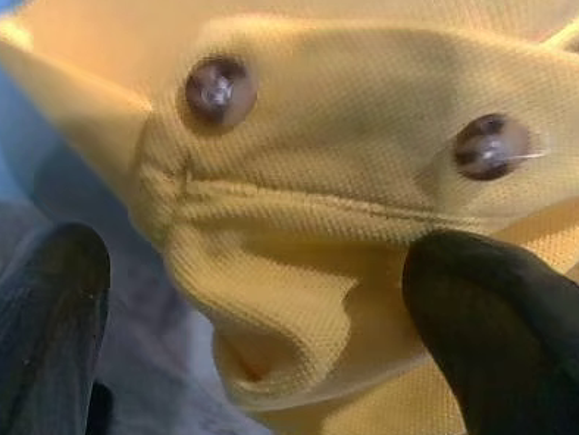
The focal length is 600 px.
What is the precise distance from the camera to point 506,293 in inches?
3.19

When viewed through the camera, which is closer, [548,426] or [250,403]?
[548,426]

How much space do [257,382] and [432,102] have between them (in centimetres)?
5.9

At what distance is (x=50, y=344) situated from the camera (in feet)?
0.22

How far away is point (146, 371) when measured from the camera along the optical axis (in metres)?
0.75

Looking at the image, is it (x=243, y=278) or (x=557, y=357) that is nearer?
(x=557, y=357)

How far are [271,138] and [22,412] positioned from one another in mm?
52

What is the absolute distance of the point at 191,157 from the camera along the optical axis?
3.59 inches

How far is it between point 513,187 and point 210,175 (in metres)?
0.05

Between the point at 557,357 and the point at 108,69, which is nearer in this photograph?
the point at 557,357

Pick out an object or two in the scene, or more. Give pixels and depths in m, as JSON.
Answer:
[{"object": "buttoned collar placket", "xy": [340, 146], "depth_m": 0.092}]

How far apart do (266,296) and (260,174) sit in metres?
0.02

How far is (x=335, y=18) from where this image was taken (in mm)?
95

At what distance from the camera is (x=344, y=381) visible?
108 millimetres

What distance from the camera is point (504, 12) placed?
0.308 feet

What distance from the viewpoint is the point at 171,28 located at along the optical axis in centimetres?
10.1

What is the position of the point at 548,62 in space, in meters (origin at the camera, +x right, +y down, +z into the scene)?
(0.038, -0.023, 0.093)

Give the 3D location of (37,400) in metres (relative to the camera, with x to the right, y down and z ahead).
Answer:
(-0.027, 0.020, 0.062)
